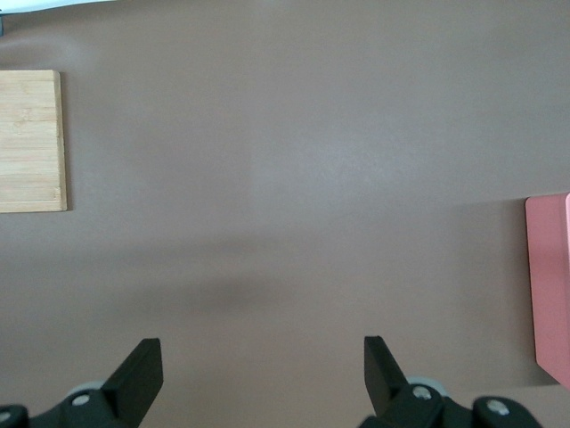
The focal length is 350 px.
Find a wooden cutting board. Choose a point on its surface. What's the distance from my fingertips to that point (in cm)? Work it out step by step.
Where the fingertips would meet: at (264, 341), depth: about 16.4 cm
Wooden cutting board: at (32, 165), depth: about 58.7 cm
Ahead = object depth - fingertip depth = 58.7 - 16.4 = 42.3 cm
Right of the fingertips: about -42.7 cm
Down from the fingertips: about -14.6 cm
Distance = sqrt(ahead^2 + right^2 + down^2) = sqrt(42.3^2 + (-42.7)^2 + (-14.6)^2) = 61.9 cm
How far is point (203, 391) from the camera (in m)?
0.617
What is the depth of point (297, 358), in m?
0.613
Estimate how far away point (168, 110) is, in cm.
59.7
